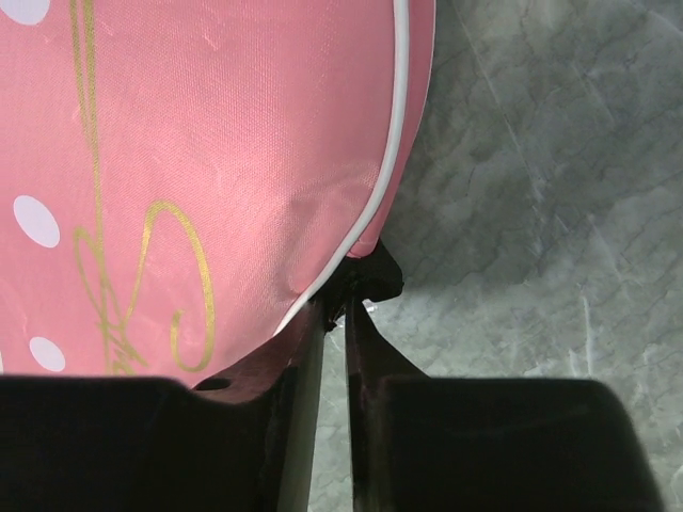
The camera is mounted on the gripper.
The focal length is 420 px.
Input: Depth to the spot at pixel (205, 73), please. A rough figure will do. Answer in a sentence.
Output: The camera is separated from the spot at pixel (205, 73) by 12 cm.
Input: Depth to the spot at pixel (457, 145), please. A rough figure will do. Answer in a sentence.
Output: The camera is separated from the spot at pixel (457, 145) by 12 cm.
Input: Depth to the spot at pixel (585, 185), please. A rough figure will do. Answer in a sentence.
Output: The camera is separated from the spot at pixel (585, 185) by 12 cm.
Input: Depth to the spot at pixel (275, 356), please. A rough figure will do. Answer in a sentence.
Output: The camera is separated from the spot at pixel (275, 356) by 9 cm.
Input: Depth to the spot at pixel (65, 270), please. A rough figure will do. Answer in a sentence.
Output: The camera is separated from the spot at pixel (65, 270) by 17 cm.
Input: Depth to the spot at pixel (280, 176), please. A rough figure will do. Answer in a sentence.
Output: The camera is separated from the spot at pixel (280, 176) by 13 cm.
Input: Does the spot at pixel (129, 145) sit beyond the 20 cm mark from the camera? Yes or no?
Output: No.
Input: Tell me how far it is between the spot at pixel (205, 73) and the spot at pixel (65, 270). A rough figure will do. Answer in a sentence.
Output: The estimated distance from the spot at pixel (65, 270) to the spot at pixel (205, 73) is 11 cm.
